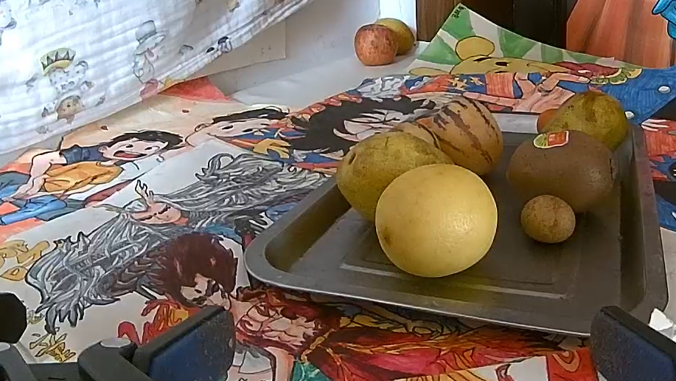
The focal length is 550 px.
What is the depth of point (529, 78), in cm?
55.9
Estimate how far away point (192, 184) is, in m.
0.373
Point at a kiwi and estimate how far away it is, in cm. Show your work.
Position in the image: (568, 164)
Opposite edges: (512, 156), (615, 181)
Size in pixels = sqrt((615 - 512)^2 + (181 - 156)^2) = 106 px
Real size ≈ 6.2 cm
Depth = focal length * real size / size in pixels = 550 * 6.2 / 106 = 32.2 cm
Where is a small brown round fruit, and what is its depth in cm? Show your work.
Position in the image: (547, 217)
Opposite edges: (520, 219), (576, 219)
Size in pixels = 576 - 520 = 56 px
Real size ≈ 3.0 cm
Depth = focal length * real size / size in pixels = 550 * 3.0 / 56 = 29.5 cm
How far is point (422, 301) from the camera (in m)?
0.225
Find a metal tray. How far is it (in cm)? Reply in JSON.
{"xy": [322, 247], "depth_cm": 29.9}
